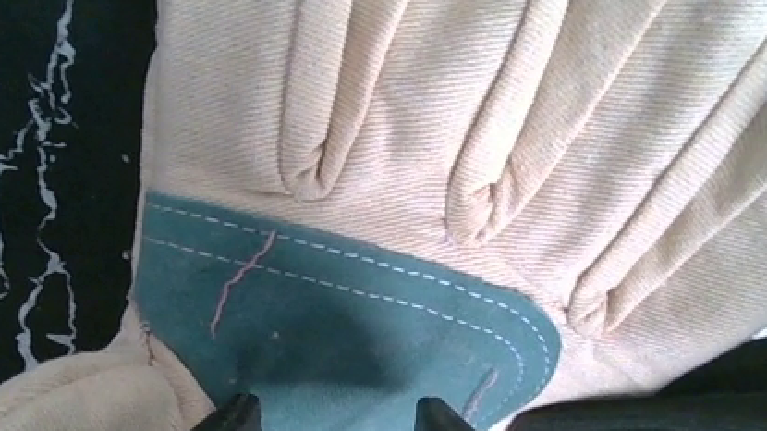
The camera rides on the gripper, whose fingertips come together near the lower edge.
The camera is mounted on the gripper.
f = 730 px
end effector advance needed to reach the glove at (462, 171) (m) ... 0.036
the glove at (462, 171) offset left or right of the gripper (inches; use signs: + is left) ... -1.0
